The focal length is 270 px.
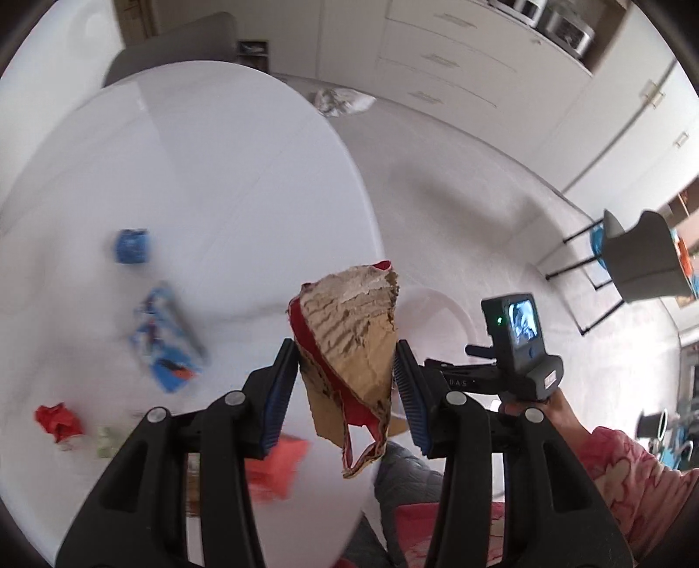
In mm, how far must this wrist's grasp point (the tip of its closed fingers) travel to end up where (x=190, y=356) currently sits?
138

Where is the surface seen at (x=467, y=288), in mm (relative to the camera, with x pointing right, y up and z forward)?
(548, -17, 1120)

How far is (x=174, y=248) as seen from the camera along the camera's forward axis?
244 millimetres

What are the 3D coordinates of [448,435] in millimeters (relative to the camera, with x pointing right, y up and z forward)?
(29, -42, 63)

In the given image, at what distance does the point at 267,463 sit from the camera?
162 millimetres

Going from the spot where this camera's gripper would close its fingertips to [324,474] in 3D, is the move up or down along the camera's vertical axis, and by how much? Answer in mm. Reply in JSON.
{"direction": "down", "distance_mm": 130}

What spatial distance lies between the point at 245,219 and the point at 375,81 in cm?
173.9

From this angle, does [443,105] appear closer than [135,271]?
No

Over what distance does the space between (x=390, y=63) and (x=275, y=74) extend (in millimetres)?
908

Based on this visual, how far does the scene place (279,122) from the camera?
32.3 centimetres

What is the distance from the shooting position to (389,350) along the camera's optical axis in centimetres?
10.3

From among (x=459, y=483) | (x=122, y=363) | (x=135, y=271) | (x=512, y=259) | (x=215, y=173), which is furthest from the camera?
(x=512, y=259)

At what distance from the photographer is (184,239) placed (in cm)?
24.9

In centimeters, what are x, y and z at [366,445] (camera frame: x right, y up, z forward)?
(1.8, -13.9, 20.5)

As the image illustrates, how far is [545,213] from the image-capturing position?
54.66 inches

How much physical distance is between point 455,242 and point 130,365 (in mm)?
1270

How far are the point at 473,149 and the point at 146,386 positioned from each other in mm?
1926

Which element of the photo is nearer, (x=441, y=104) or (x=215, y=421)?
(x=215, y=421)

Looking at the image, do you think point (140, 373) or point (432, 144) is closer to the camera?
point (140, 373)

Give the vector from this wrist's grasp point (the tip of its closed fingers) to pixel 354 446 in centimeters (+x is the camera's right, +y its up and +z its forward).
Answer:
(0.9, -10.5, 7.3)

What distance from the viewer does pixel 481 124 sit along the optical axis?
1381mm

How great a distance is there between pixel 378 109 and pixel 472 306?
1.356m

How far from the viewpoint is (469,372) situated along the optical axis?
0.256 m

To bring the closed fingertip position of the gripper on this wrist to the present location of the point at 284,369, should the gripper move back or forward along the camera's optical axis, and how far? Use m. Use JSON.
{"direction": "back", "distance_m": 0.039}

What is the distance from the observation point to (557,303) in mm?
1165

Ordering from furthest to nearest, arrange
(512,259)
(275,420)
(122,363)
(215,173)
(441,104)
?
(441,104) > (512,259) > (215,173) > (122,363) > (275,420)

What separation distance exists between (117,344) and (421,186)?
4.520ft
